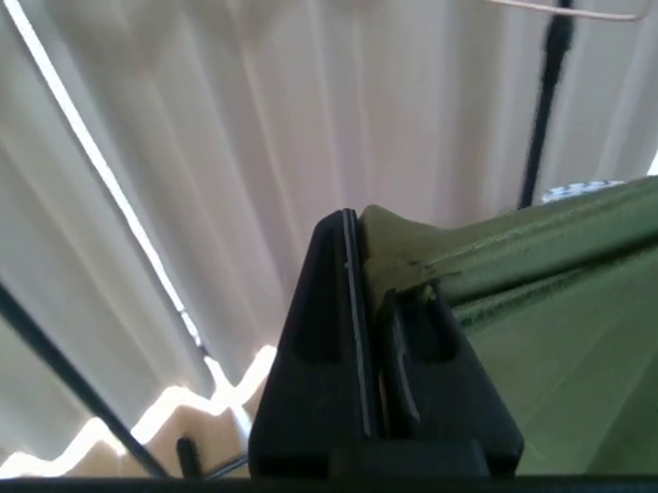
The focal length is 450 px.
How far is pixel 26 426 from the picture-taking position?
1.031 metres

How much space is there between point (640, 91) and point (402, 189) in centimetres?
65.7

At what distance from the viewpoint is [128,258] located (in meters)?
0.854

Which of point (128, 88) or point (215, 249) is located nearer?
point (128, 88)

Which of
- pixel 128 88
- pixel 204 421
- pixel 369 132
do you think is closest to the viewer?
pixel 128 88

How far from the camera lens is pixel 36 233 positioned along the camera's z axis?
0.750 meters

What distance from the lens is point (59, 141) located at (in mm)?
684

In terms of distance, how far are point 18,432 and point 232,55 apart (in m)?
0.996

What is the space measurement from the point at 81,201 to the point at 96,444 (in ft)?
2.162

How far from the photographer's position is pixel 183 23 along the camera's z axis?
0.647m

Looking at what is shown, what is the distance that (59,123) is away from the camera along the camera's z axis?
667mm

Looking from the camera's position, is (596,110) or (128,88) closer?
(128,88)

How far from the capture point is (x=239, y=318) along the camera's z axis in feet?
3.472

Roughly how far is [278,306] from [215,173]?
38.7 cm

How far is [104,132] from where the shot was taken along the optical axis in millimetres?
697

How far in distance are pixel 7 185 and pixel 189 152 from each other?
0.283 metres

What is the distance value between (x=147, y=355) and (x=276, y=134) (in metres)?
0.602

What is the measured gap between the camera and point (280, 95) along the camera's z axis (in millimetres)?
769

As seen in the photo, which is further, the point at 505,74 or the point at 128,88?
the point at 505,74

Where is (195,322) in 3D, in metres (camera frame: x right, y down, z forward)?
(-0.303, 0.171, 1.005)

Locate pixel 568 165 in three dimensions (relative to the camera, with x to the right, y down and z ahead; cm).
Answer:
(61.0, -20.9, 115.1)

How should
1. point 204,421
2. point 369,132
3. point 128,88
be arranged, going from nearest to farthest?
point 128,88
point 369,132
point 204,421

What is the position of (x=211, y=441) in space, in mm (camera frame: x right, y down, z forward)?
(-283, 469, 1068)
